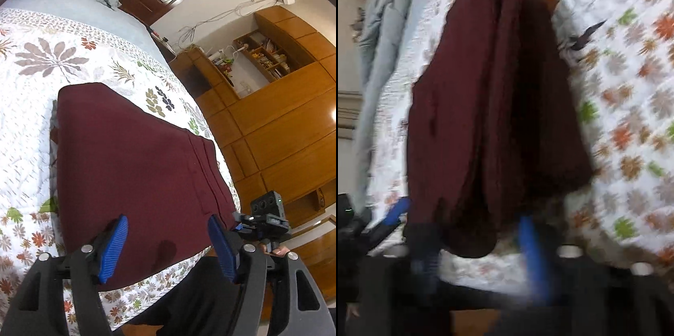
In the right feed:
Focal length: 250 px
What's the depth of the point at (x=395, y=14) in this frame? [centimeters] 96 centimeters
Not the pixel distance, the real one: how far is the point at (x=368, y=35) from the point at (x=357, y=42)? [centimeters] 110 centimeters
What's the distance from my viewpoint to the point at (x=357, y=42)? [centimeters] 186 centimeters
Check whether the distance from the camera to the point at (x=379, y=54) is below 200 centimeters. yes
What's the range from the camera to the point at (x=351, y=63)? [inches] 72 inches
